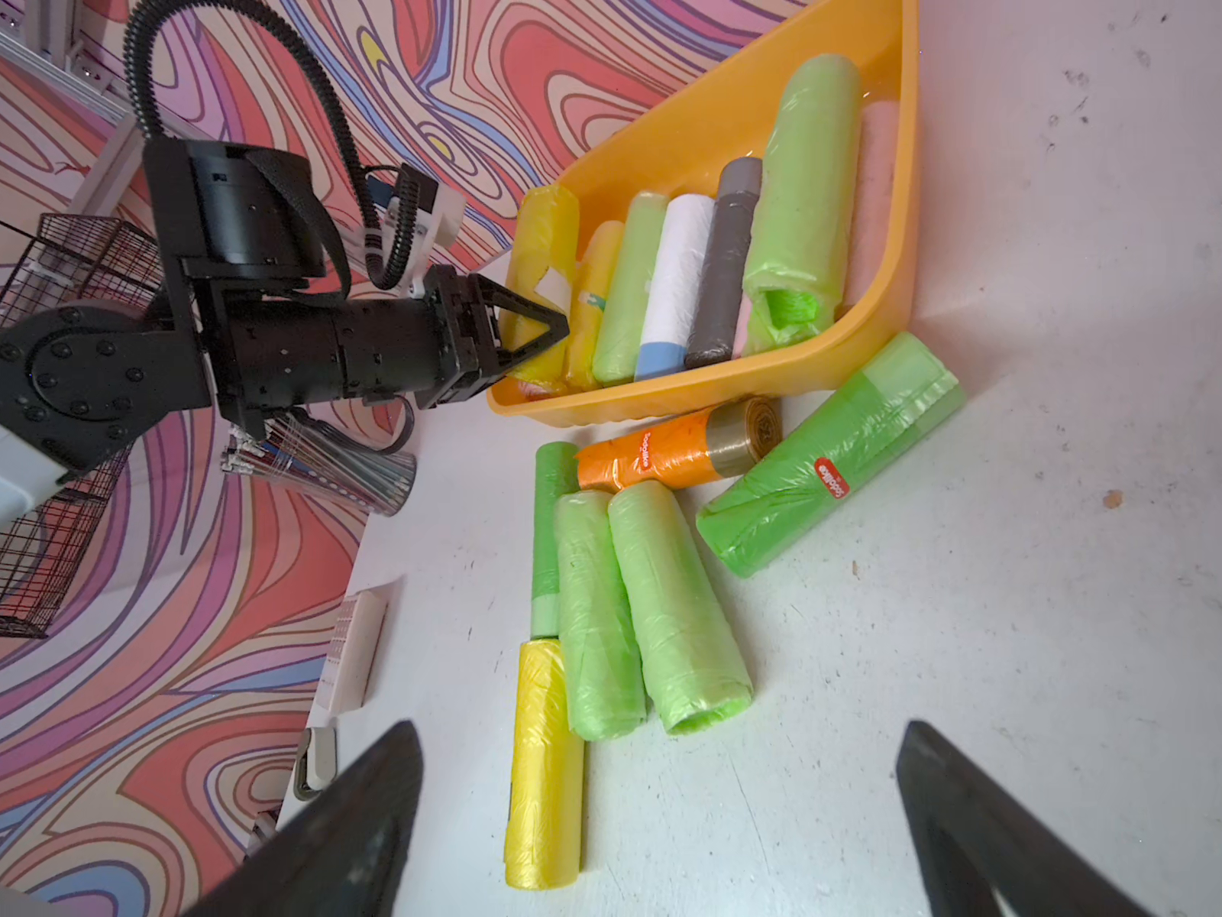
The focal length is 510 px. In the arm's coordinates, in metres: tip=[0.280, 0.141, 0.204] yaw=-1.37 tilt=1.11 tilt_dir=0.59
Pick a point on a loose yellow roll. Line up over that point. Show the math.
Loose yellow roll: at (543, 762)
Where the gripper would land: (929, 764)
Offset right in the image ≈ -0.222 m
Offset up in the image ≈ 0.001 m
Image right, in the arm's axes = (cos(yaw), sin(yaw)) = (cos(-1.37), sin(-1.37)) = (0.199, -0.980)
Image up, in the arm's axes = (-sin(yaw), cos(yaw)) = (0.980, 0.199)
Move = offset right * image right + offset up * image up = -0.222 * (0.199, -0.980) + 0.001 * (0.980, 0.199) = (-0.043, 0.218) m
New position = tip + move = (0.280, 0.141) + (-0.043, 0.218) = (0.237, 0.359) m
Length of the move = sqrt((-0.043)^2 + 0.218^2) = 0.222 m
Already lined up (within 0.02 m)? 0.222 >= 0.02, so no
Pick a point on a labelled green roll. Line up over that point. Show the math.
Labelled green roll: at (829, 456)
Where the gripper would land: (929, 764)
Offset right in the image ≈ -0.007 m
Offset up in the image ≈ 0.130 m
Image right, in the arm's axes = (cos(yaw), sin(yaw)) = (cos(-1.37), sin(-1.37)) = (0.199, -0.980)
Image up, in the arm's axes = (-sin(yaw), cos(yaw)) = (0.980, 0.199)
Move = offset right * image right + offset up * image up = -0.007 * (0.199, -0.980) + 0.130 * (0.980, 0.199) = (0.126, 0.033) m
New position = tip + move = (0.280, 0.141) + (0.126, 0.033) = (0.406, 0.174) m
Length of the move = sqrt(0.126^2 + 0.033^2) = 0.130 m
Already lined up (within 0.02 m)? 0.130 >= 0.02, so no
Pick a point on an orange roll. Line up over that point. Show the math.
Orange roll: at (665, 452)
Where the gripper would land: (929, 764)
Offset right in the image ≈ -0.113 m
Offset up in the image ≈ 0.168 m
Image right, in the arm's axes = (cos(yaw), sin(yaw)) = (cos(-1.37), sin(-1.37)) = (0.199, -0.980)
Image up, in the arm's axes = (-sin(yaw), cos(yaw)) = (0.980, 0.199)
Move = offset right * image right + offset up * image up = -0.113 * (0.199, -0.980) + 0.168 * (0.980, 0.199) = (0.142, 0.144) m
New position = tip + move = (0.280, 0.141) + (0.142, 0.144) = (0.422, 0.285) m
Length of the move = sqrt(0.142^2 + 0.144^2) = 0.202 m
Already lined up (within 0.02 m)? 0.202 >= 0.02, so no
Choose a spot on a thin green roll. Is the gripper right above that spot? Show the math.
Thin green roll: at (547, 540)
Where the gripper would land: (929, 764)
Offset right in the image ≈ -0.232 m
Offset up in the image ≈ 0.140 m
Image right, in the arm's axes = (cos(yaw), sin(yaw)) = (cos(-1.37), sin(-1.37)) = (0.199, -0.980)
Image up, in the arm's axes = (-sin(yaw), cos(yaw)) = (0.980, 0.199)
Move = offset right * image right + offset up * image up = -0.232 * (0.199, -0.980) + 0.140 * (0.980, 0.199) = (0.091, 0.255) m
New position = tip + move = (0.280, 0.141) + (0.091, 0.255) = (0.371, 0.396) m
Length of the move = sqrt(0.091^2 + 0.255^2) = 0.271 m
Lined up (within 0.02 m)? 0.271 >= 0.02, so no
